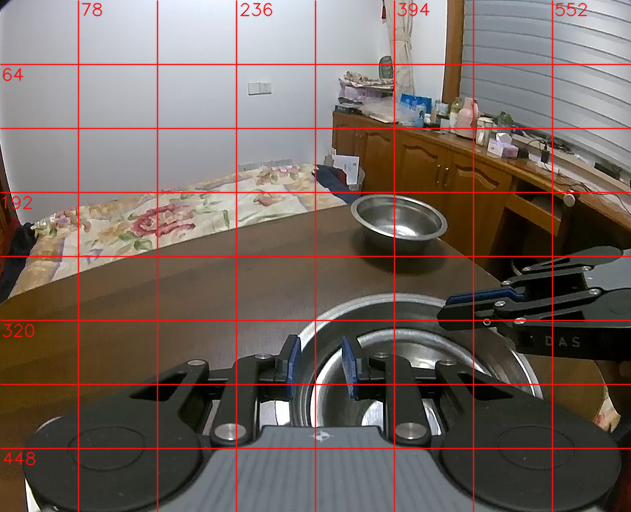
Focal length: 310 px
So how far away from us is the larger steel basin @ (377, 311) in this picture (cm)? 20.4 cm
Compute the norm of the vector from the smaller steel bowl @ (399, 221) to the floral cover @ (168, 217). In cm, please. 89.4 cm
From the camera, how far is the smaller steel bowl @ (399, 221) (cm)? 42.2 cm
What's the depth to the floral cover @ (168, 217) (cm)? 102.3 cm
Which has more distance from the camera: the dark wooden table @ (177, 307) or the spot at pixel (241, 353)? The dark wooden table @ (177, 307)
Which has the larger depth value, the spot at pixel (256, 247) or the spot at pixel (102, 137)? The spot at pixel (102, 137)
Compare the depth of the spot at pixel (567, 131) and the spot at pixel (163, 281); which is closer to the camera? The spot at pixel (163, 281)
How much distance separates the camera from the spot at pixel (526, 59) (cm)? 106.9 cm
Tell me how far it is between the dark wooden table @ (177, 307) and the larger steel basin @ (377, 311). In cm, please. 19.5 cm
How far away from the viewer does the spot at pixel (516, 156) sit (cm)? 116.6 cm
